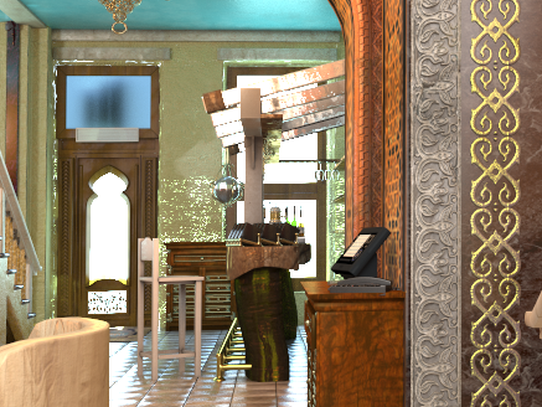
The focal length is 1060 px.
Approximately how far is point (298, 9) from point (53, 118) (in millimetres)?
4151

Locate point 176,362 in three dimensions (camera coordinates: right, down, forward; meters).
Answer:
(-0.94, 1.69, 11.37)

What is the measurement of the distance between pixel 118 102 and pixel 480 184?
1176cm

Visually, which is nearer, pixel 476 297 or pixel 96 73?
pixel 476 297

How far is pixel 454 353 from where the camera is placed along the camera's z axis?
16.0 feet

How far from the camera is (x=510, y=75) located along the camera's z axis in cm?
504

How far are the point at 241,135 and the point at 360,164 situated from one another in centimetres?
498

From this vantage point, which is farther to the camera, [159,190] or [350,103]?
[159,190]

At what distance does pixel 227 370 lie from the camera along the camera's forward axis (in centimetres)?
1061

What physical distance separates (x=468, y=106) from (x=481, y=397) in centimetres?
141

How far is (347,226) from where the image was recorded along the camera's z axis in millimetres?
8918

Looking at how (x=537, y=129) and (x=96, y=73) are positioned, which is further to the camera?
(x=96, y=73)

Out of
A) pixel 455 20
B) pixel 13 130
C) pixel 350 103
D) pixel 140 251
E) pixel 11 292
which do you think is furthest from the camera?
pixel 13 130

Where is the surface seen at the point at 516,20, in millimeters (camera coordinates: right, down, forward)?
(1185, -889, 5041)

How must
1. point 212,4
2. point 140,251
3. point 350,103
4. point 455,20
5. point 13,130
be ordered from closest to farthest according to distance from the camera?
point 455,20
point 350,103
point 140,251
point 212,4
point 13,130

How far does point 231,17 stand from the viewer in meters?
15.1

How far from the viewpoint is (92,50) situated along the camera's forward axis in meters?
16.0

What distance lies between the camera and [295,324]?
1371cm

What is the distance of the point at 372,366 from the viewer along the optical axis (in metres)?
5.08

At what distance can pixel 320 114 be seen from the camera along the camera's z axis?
12995 millimetres

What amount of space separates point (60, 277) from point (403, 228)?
11.6 meters

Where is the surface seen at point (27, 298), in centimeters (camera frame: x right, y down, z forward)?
(-297, 119, 1364)

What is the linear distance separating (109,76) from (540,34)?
11848mm
